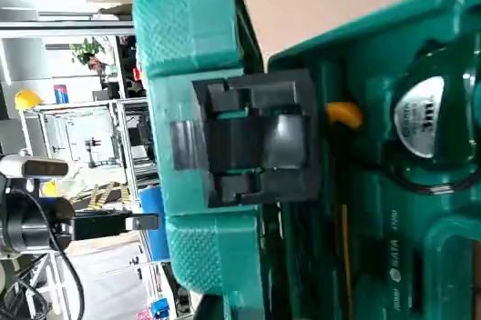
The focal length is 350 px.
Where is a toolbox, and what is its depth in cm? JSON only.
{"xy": [337, 183], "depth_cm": 29.3}
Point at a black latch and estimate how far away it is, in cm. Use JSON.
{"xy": [254, 138], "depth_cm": 11.2}
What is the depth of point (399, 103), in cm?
20.6
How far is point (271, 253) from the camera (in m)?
0.147
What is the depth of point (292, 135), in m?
0.111
